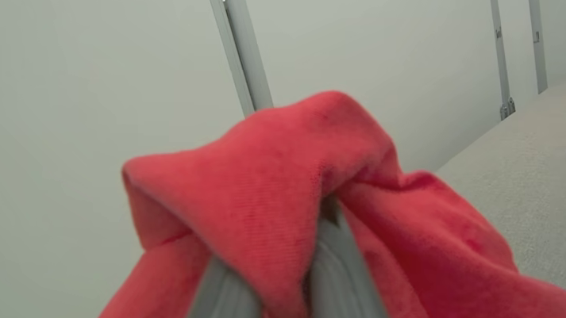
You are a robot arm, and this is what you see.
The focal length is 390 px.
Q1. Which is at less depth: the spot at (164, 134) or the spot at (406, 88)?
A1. The spot at (164, 134)

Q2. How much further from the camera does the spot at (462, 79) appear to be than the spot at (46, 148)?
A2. ~69.6 cm

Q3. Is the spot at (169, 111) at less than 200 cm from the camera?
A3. Yes

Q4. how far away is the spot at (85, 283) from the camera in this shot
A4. ~61.6 cm

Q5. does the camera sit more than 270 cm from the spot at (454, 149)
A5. No

